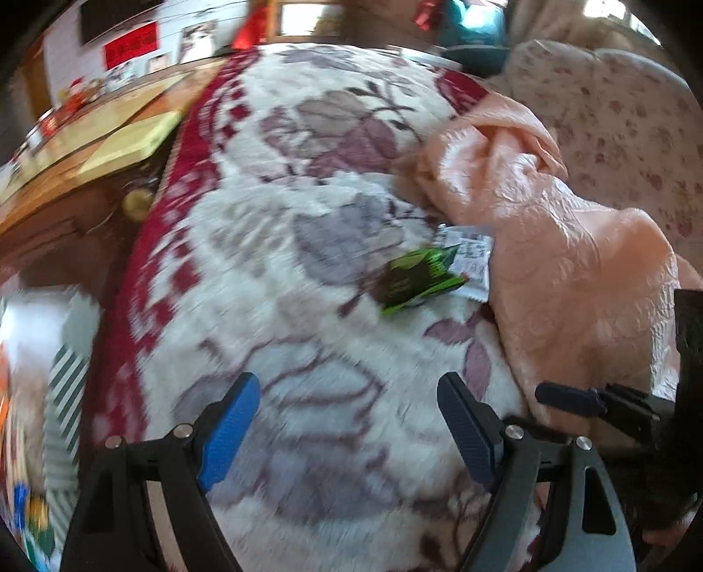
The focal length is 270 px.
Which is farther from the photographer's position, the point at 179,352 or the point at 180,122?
the point at 180,122

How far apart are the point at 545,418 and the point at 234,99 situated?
19.24 inches

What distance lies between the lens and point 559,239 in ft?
0.550

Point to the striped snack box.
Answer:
(66,396)

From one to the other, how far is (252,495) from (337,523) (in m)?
0.051

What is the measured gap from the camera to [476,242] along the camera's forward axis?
207 millimetres

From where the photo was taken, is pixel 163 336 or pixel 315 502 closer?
pixel 315 502

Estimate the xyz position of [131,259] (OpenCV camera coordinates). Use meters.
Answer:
(-0.216, -0.044, 0.203)

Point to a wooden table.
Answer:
[101,145]

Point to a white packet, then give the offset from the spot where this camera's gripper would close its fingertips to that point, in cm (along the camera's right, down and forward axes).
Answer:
(472, 260), offset (9.9, -6.9, 6.5)

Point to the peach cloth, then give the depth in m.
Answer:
[571,264], 0.164 m

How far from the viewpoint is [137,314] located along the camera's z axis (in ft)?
0.553

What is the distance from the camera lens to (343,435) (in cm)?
14.4

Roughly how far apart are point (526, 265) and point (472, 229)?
0.194 feet

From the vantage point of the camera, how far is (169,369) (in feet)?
0.496

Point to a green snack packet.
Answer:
(415, 280)

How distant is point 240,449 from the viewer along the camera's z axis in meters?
0.129

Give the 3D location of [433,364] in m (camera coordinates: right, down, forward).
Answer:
(0.061, 0.043, 0.182)

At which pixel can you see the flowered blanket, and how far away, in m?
(308, 247), 0.214 m

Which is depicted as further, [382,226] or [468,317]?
[382,226]

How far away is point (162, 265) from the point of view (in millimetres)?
192

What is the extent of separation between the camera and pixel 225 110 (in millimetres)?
256

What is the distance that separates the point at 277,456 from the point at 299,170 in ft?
0.966
